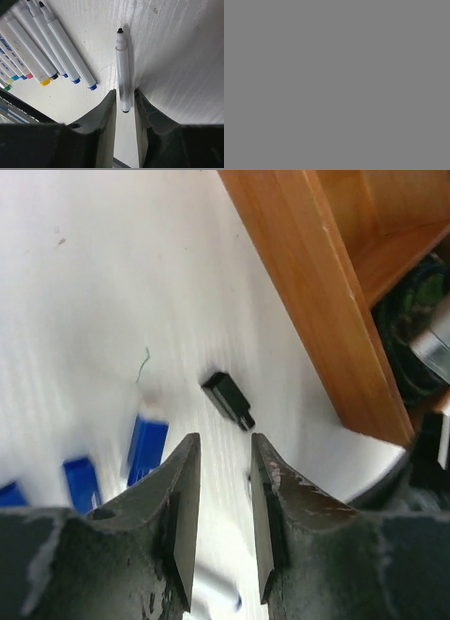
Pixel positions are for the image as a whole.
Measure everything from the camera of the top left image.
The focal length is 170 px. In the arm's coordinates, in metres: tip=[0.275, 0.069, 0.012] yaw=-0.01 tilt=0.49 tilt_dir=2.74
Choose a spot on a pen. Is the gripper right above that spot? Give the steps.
Pen: pixel (123, 63)
Going straight down, the gripper lands at: (125, 92)
Gap right in the picture: about -0.001 m
Gap up in the picture: about 0.032 m
Picture right, in the arm's axes = (cos(yaw), sin(yaw)) = (cos(-0.01), sin(-0.01)) = (1.000, -0.010)
Picture up, in the arm's axes = (-sin(yaw), cos(yaw)) = (0.010, 1.000)
Move = gap right * picture right + gap up * picture up = -0.001 * (1.000, -0.010) + 0.032 * (0.010, 1.000) = (-0.001, 0.032) m
New position = tip + move = (0.275, 0.069) + (-0.001, 0.032) = (0.274, 0.101) m
Length of the move = sqrt((-0.001)^2 + 0.032^2) = 0.032 m
Lined up (within 0.02 m)? 0.032 >= 0.02, so no
